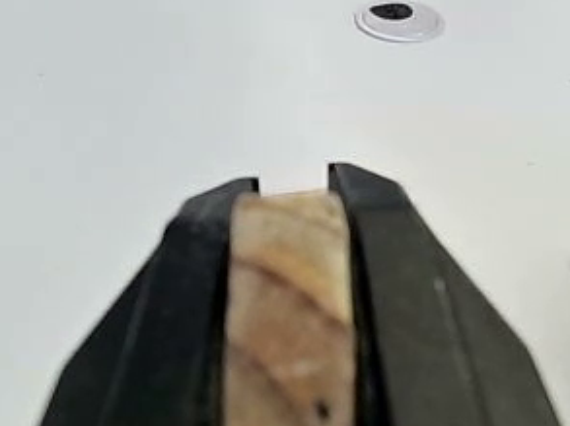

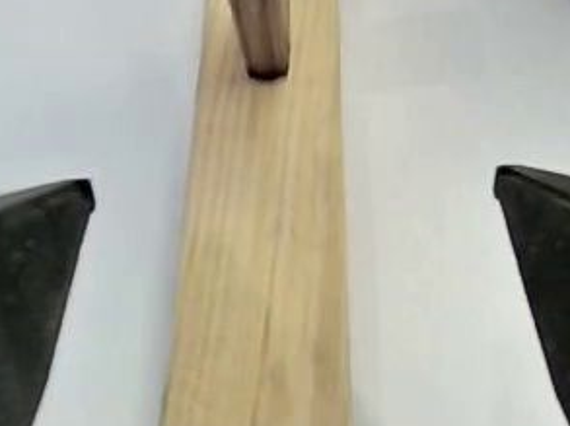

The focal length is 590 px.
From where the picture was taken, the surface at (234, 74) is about 153 millimetres away.
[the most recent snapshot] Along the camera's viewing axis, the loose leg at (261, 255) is 133 millimetres out.
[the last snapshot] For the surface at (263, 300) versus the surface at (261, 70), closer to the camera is the surface at (263, 300).
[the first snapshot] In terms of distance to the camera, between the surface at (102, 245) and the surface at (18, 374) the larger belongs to the surface at (102, 245).
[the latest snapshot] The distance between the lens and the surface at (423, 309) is 150 millimetres.
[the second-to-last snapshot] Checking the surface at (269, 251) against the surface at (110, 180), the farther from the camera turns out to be the surface at (110, 180).
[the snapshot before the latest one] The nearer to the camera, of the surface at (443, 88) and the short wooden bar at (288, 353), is the short wooden bar at (288, 353).
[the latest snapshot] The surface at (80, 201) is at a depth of 94 millimetres.
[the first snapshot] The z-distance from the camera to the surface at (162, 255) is 71 millimetres.
